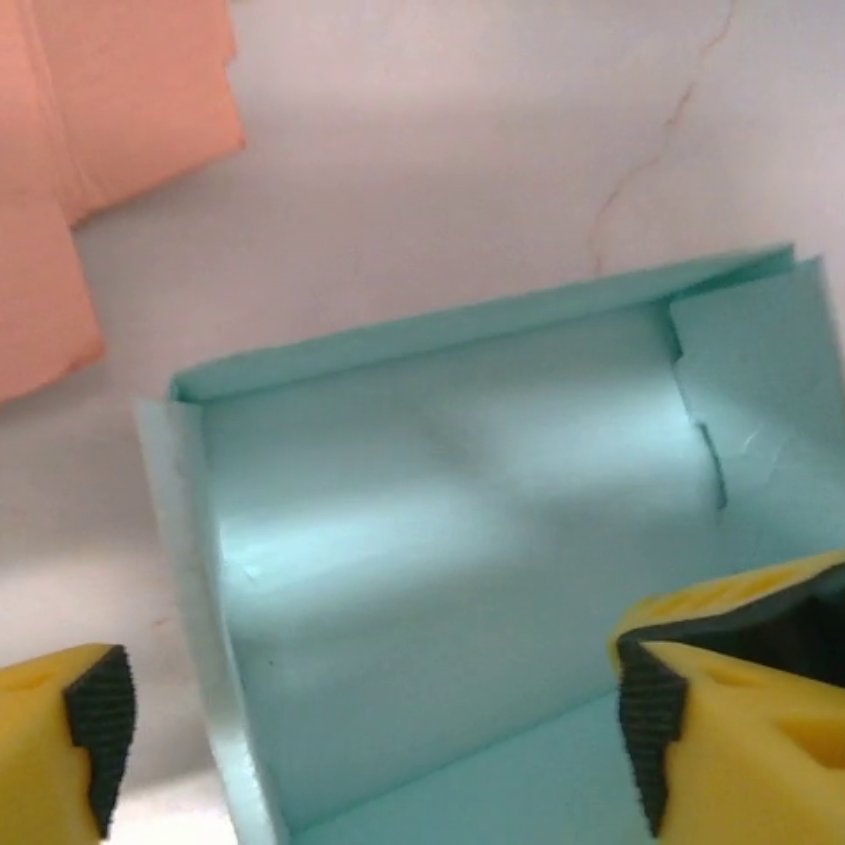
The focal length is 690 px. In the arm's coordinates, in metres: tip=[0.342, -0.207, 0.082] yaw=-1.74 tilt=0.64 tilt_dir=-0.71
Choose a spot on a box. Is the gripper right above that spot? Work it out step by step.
Box: at (418, 511)
Going straight down, the gripper lands at: (272, 602)
Gap right in the image ≈ 0.035 m
Gap up in the image ≈ 0.019 m
Image right, in the arm's axes = (cos(yaw), sin(yaw)) = (cos(-1.74), sin(-1.74)) = (-0.168, -0.986)
Image up, in the arm's axes = (-sin(yaw), cos(yaw)) = (0.986, -0.168)
Move = gap right * image right + gap up * image up = 0.035 * (-0.168, -0.986) + 0.019 * (0.986, -0.168) = (0.013, -0.038) m
New position = tip + move = (0.342, -0.207) + (0.013, -0.038) = (0.355, -0.245) m
Distance to move = sqrt(0.013^2 + (-0.038)^2) = 0.040 m
Lined up (within 0.02 m)? 0.040 >= 0.02, so no
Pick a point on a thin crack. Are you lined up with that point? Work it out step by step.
Thin crack: at (710, 44)
Going straight down, the gripper lands at: (272, 602)
Gap right in the image ≈ 0.134 m
Gap up in the image ≈ 0.157 m
Image right, in the arm's axes = (cos(yaw), sin(yaw)) = (cos(-1.74), sin(-1.74)) = (-0.168, -0.986)
Image up, in the arm's axes = (-sin(yaw), cos(yaw)) = (0.986, -0.168)
Move = gap right * image right + gap up * image up = 0.134 * (-0.168, -0.986) + 0.157 * (0.986, -0.168) = (0.132, -0.159) m
New position = tip + move = (0.342, -0.207) + (0.132, -0.159) = (0.474, -0.366) m
Distance to move = sqrt(0.132^2 + (-0.159)^2) = 0.207 m
Lined up (within 0.02 m)? 0.207 >= 0.02, so no
